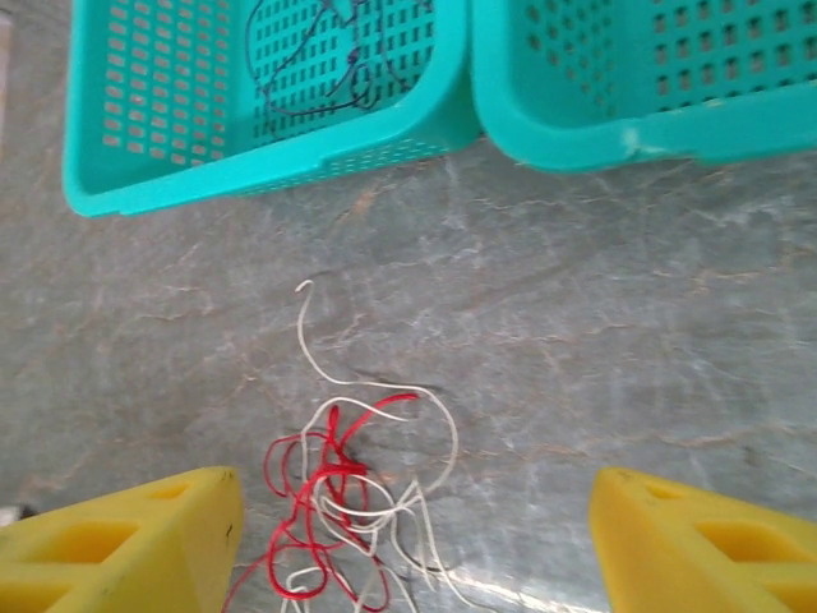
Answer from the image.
Operator: In the wrist image, what vertical offset does the teal basket @ (202, 98) have from the end effector's pointing axis? Answer in mm. Return JSON. Count down as positive.
Robot: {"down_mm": -48}
Operator: Lateral shift needed to align the end effector with the teal basket @ (202, 98)? Answer in mm. Return JSON. Use signs: + is left.
Robot: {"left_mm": 150}
